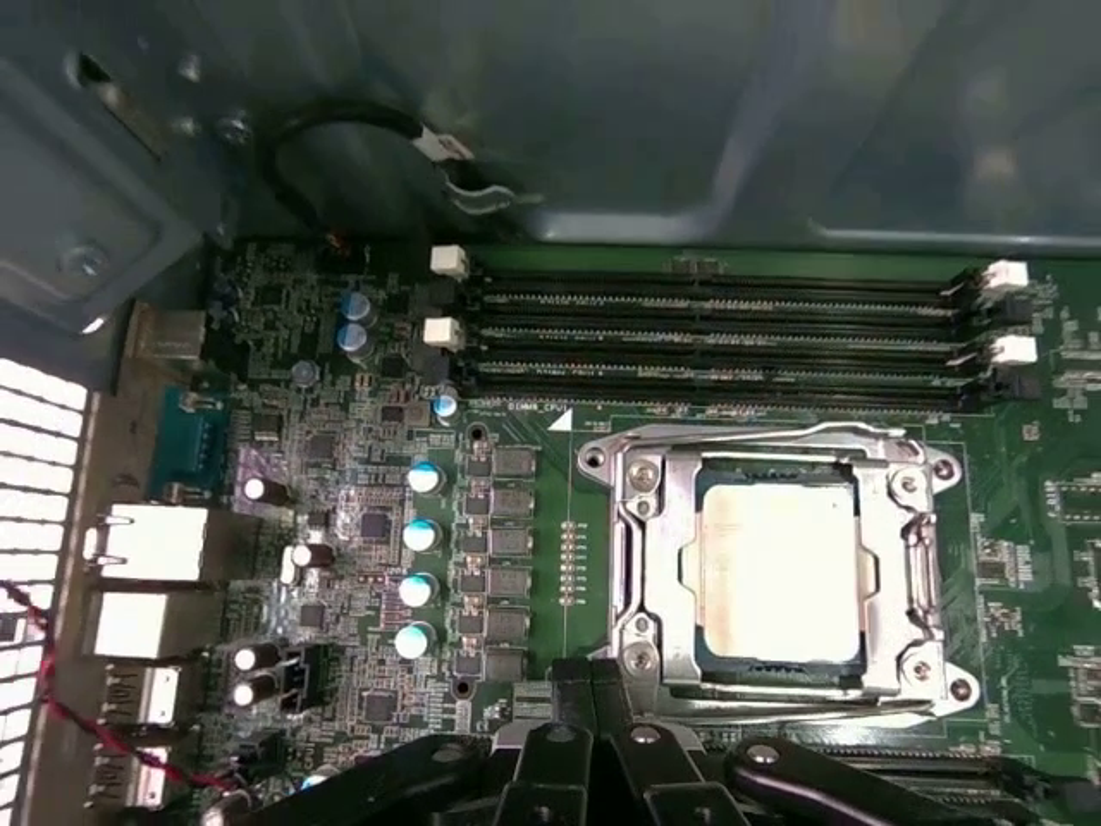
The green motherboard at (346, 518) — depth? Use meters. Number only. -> 0.183
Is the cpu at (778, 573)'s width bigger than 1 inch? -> yes
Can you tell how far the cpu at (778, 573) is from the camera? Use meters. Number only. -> 0.170
